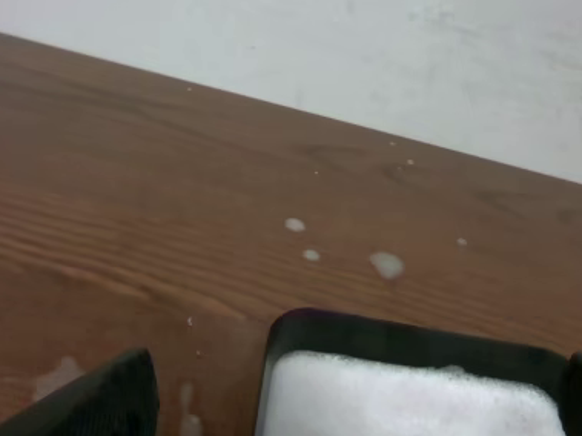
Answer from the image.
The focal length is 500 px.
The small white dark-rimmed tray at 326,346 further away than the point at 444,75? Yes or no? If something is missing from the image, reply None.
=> no
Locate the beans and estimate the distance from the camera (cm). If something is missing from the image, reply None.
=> None
